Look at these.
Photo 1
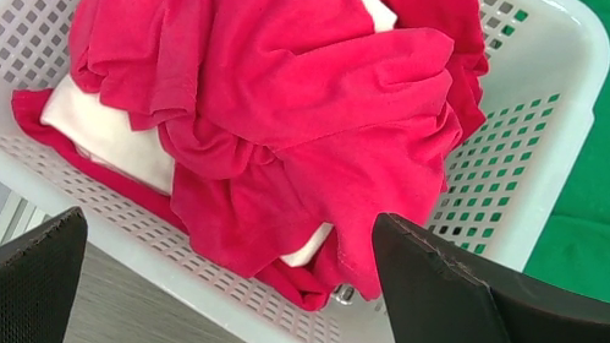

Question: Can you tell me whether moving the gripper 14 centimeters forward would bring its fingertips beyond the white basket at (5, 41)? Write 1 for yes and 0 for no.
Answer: 0

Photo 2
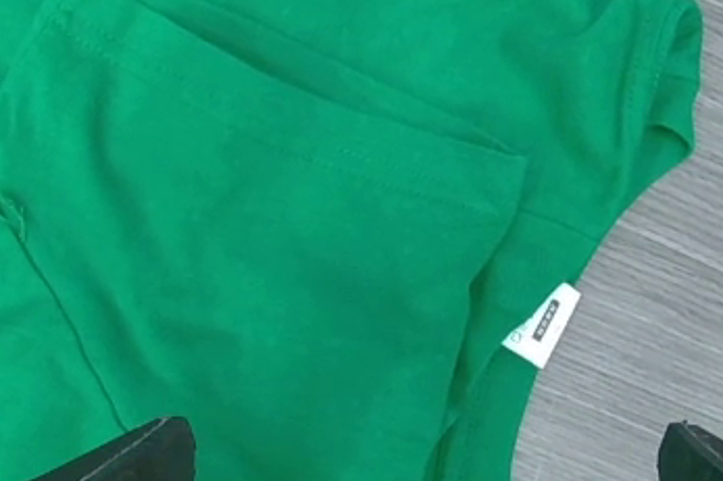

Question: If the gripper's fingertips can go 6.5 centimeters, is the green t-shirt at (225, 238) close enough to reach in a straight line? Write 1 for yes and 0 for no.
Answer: 0

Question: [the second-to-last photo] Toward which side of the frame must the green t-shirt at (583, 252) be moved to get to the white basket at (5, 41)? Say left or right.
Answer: left

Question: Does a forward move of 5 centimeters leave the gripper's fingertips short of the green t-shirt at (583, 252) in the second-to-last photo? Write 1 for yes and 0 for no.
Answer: 1

